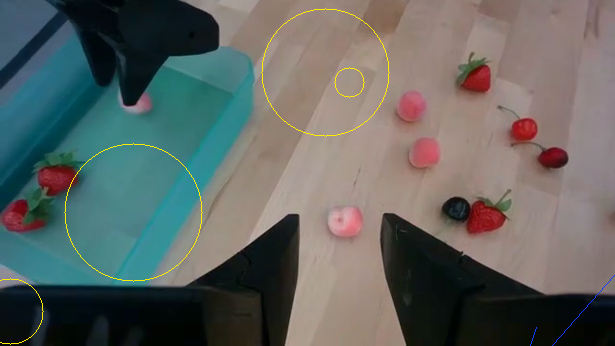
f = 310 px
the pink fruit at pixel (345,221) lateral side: Right.
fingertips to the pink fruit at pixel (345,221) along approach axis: 6.5 in.
